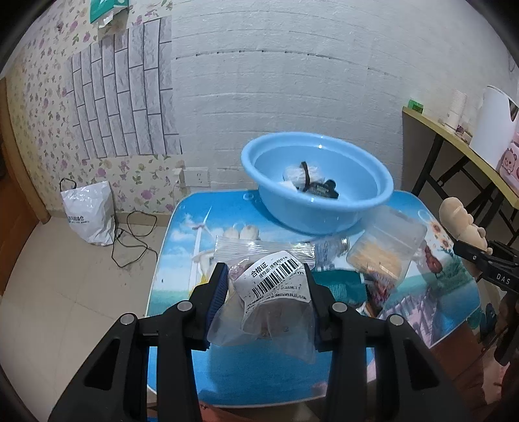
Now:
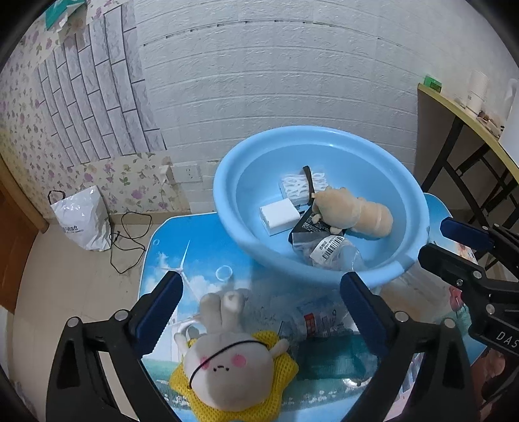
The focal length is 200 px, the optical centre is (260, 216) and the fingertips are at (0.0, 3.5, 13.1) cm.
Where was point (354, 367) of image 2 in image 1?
[347, 292]
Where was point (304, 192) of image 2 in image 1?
[302, 178]
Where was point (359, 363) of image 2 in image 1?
[351, 290]
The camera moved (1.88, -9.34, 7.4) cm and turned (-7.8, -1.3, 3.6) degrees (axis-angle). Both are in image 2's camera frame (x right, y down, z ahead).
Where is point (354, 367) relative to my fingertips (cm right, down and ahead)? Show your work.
Match in image 1: (347, 292)
Lens distortion: too large to triangulate
Depth: about 13.9 cm
Right of the camera: about 9.4 cm
Down from the camera: about 15.0 cm
Offset = (right, down, depth) - fingertips = (9.4, 15.0, 13.9) - (0.0, 3.5, 13.1) = (9.4, 11.5, 0.8) cm
Between the fingers? no
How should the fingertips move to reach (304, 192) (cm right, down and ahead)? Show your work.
Match in image 1: (302, 178)
Lens distortion: small
Without the rotation = (302, 178) rotated by (7.8, 1.3, -3.6) degrees = (305, 146)
Disparity in y = 146 - 192 = -46 px
Pixels from centre = 146 - 216 = -70 px
Depth = (focal length * move down - pixels from centre * move ahead) / disparity = (200 * (-9.34) - (-70) * 7.4) / (-46) = (-1868 - (-518)) / (-46) = -1350 / (-46) = 29.3 cm
Right of the camera: about 6.6 cm
Down from the camera: about -3.7 cm
Offset = (right, down, depth) - fingertips = (6.6, -3.7, 29.3) - (0.0, 3.5, 13.1) = (6.6, -7.2, 16.2) cm
Between the fingers? no
